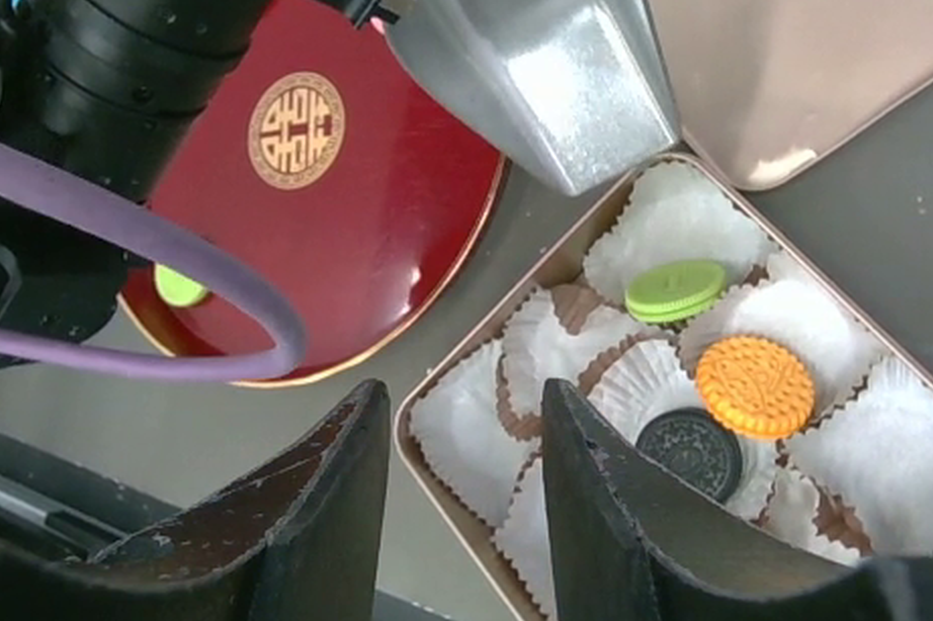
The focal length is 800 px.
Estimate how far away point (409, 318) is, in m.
0.409
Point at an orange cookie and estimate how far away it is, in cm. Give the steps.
Location: (755, 387)
Edges: (700, 359), (811, 415)
Span in pixels = sqrt((811 - 700)^2 + (415 - 359)^2) = 124 px
Physical span ≈ 4.8 cm
Distance = focal length * physical span / span in pixels = 800 * 4.8 / 124 = 31.0 cm
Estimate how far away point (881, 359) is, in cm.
31.2
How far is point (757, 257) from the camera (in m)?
0.331
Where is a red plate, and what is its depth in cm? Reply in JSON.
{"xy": [324, 170], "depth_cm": 45.7}
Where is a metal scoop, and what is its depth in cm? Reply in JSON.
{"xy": [527, 33], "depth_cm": 27.9}
